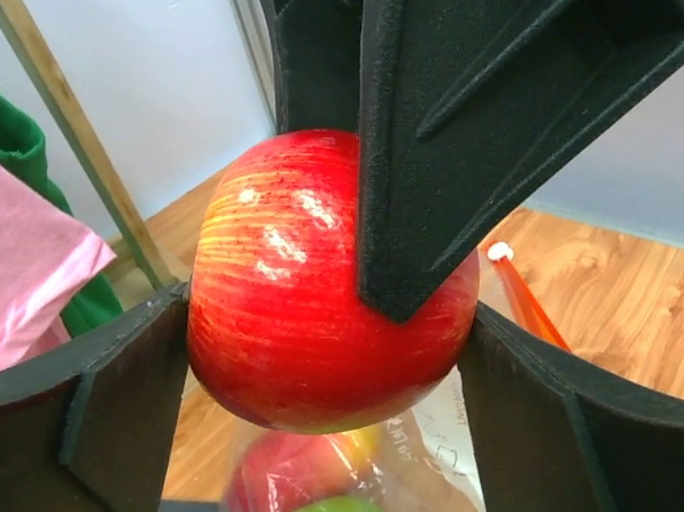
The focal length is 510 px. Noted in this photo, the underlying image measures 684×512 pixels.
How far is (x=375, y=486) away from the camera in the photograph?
0.299 metres

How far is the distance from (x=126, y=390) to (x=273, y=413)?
1.23 inches

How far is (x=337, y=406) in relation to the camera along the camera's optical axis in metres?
0.108

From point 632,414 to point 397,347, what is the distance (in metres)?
0.047

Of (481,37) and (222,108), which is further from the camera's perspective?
(222,108)

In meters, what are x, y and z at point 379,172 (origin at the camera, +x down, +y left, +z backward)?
(-0.015, -0.007, -0.092)

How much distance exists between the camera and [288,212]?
0.343 ft

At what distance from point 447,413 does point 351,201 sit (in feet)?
0.648

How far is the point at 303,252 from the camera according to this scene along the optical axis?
0.103m

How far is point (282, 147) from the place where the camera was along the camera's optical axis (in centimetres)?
11.4

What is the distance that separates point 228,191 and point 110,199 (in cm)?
38.5

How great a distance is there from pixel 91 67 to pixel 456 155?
67.5cm

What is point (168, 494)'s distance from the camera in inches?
15.69

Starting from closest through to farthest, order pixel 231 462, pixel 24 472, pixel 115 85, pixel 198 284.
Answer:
pixel 24 472
pixel 198 284
pixel 231 462
pixel 115 85

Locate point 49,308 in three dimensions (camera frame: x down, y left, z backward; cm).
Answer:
(3.0, 16.6, -28.5)

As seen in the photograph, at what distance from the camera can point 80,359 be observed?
0.295ft

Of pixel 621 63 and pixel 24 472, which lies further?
pixel 621 63

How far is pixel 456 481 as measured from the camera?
0.241 metres

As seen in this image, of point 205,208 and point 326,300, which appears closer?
point 326,300

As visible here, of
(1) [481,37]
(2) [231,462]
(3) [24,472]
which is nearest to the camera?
(3) [24,472]

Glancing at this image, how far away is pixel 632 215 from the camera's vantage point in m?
0.561

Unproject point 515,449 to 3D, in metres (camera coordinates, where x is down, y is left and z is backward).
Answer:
(0.038, -0.034, -0.101)

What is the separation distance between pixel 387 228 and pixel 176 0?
0.728 metres
